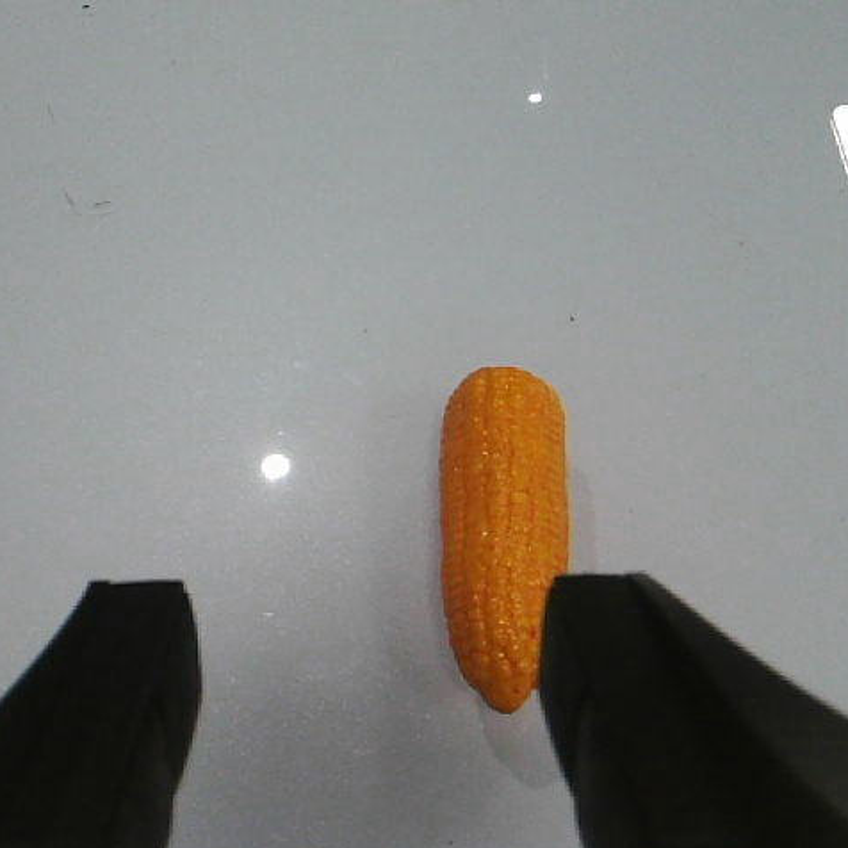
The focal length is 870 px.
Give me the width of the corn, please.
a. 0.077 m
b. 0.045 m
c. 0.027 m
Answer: b. 0.045 m
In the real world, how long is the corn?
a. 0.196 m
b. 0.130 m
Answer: b. 0.130 m
